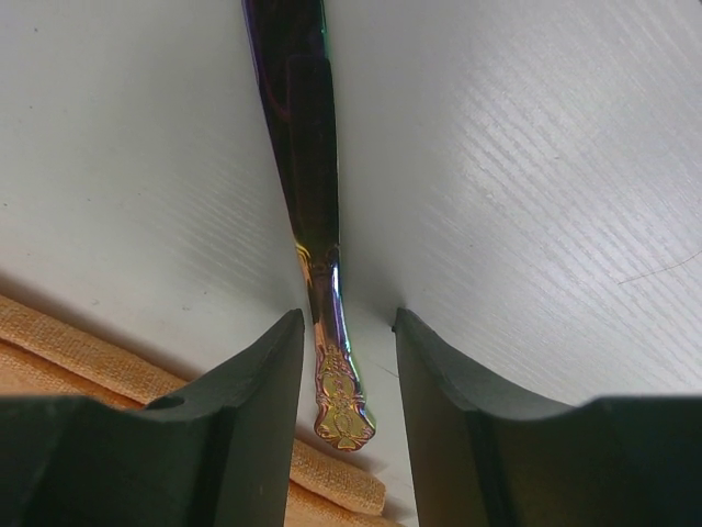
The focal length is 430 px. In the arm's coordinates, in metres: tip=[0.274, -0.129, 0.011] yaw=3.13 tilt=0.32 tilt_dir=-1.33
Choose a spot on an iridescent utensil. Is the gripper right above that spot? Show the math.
Iridescent utensil: pixel (286, 27)
Where the gripper would land: (348, 318)
Gap right in the image ≈ -0.014 m
Gap up in the image ≈ 0.090 m
Image right, in the arm's axes = (cos(yaw), sin(yaw)) = (cos(3.13), sin(3.13)) = (-1.000, 0.012)
Image up, in the arm's axes = (-sin(yaw), cos(yaw)) = (-0.012, -1.000)
Move = gap right × image right + gap up × image up = -0.014 × (-1.000, 0.012) + 0.090 × (-0.012, -1.000) = (0.013, -0.090) m
Target = tip + move = (0.274, -0.129) + (0.013, -0.090) = (0.287, -0.219) m
Distance to move = √(0.013² + (-0.090)²) = 0.091 m
Lined up (within 0.02 m)? 0.091 ≥ 0.02, so no
